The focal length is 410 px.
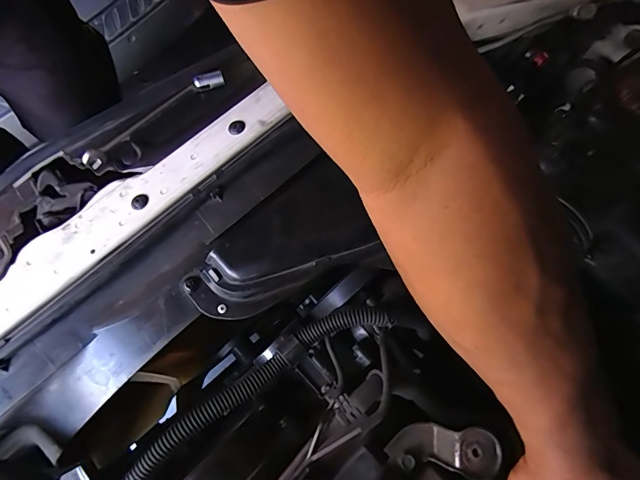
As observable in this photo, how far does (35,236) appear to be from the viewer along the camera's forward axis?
1.526 ft

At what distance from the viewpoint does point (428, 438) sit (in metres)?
0.355

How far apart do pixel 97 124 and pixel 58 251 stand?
0.171 m

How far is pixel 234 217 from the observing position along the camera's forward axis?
416 mm

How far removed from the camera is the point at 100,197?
458mm

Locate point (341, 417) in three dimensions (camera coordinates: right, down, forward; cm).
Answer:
(1.8, 14.6, 33.9)

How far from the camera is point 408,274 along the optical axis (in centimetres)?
24.8

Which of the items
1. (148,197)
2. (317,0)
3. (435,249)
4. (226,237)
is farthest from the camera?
(148,197)

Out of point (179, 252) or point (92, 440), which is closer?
point (179, 252)

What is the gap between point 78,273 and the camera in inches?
16.62

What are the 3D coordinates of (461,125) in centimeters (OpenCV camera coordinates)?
(6.4, -5.2, 18.5)

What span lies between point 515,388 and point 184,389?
1.766ft

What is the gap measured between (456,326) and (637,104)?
1.112ft

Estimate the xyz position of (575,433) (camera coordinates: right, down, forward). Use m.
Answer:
(0.154, 0.116, 0.246)

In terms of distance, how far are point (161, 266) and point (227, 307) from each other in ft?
0.260

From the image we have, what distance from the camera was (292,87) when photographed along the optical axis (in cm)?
18.7

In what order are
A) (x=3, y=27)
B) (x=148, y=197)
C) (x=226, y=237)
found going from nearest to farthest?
(x=226, y=237) → (x=148, y=197) → (x=3, y=27)

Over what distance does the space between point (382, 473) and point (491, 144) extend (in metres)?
0.293

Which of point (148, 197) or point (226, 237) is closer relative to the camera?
point (226, 237)

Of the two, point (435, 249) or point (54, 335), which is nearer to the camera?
point (435, 249)

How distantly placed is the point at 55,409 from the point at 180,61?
4.415ft

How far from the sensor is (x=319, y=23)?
0.164m

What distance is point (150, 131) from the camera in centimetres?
49.3
